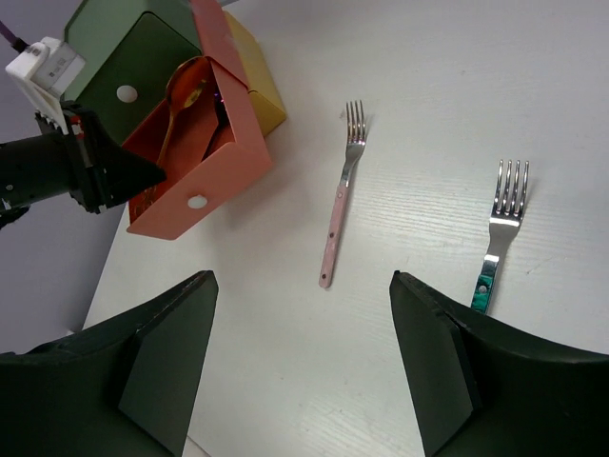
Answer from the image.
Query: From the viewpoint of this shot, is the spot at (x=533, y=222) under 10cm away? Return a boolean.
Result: False
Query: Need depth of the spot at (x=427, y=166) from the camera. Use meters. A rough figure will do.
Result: 0.38m
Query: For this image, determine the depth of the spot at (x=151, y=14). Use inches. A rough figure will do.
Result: 14in
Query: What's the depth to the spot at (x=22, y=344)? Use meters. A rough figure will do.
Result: 0.69m
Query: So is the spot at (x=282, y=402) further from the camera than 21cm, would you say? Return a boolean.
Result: True
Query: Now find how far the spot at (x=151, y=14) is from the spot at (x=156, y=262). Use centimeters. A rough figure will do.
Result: 39cm
